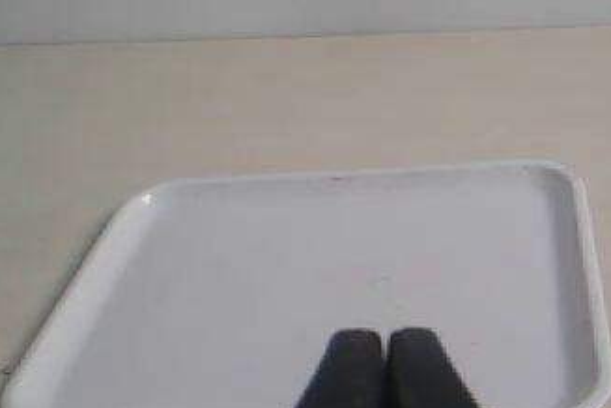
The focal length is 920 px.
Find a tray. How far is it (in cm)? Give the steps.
Pixel: (187, 332)
Endpoints: (56, 305), (600, 296)
Size in the image = √((600 − 56)² + (305 − 296)²) = 544 px
True size ≈ 26.1 cm
Distance from the camera = focal length × true size ÷ size in the image = 920 × 26.1 ÷ 544 = 44.1 cm
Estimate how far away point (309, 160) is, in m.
0.566
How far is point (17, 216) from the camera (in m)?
0.556
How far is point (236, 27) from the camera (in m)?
0.754
